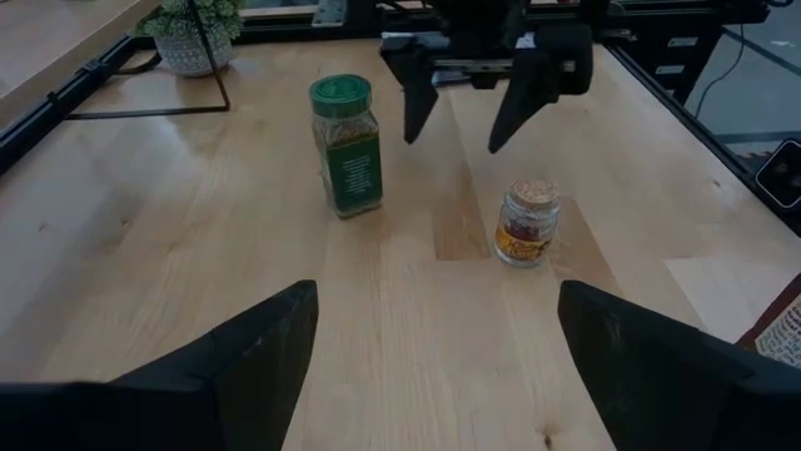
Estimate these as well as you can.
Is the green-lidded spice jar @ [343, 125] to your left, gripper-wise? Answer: Yes.
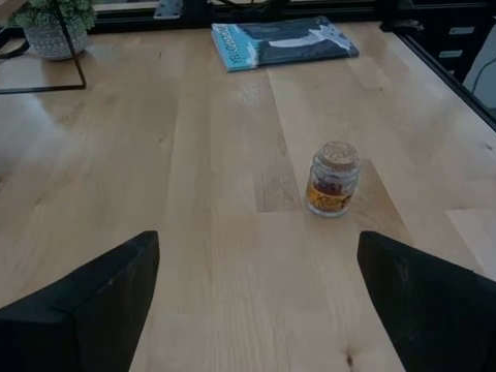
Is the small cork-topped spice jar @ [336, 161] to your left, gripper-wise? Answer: No.
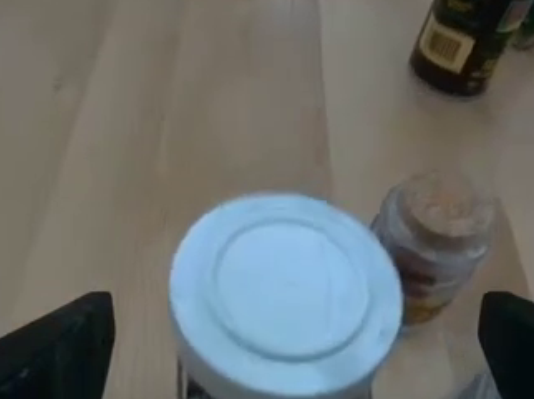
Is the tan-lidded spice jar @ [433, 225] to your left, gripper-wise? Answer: No.
